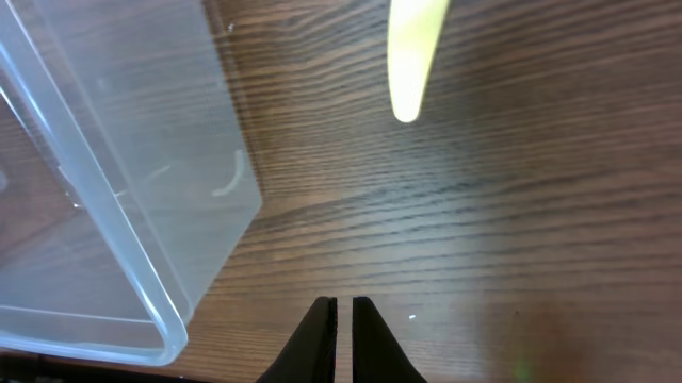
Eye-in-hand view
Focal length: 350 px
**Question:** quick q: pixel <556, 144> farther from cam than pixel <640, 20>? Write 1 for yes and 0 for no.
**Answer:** 1

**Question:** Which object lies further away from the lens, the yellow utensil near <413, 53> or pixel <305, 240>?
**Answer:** pixel <305, 240>

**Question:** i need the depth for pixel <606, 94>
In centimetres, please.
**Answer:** 13.7 cm

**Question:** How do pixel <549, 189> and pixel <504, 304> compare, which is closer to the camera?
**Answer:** pixel <549, 189>

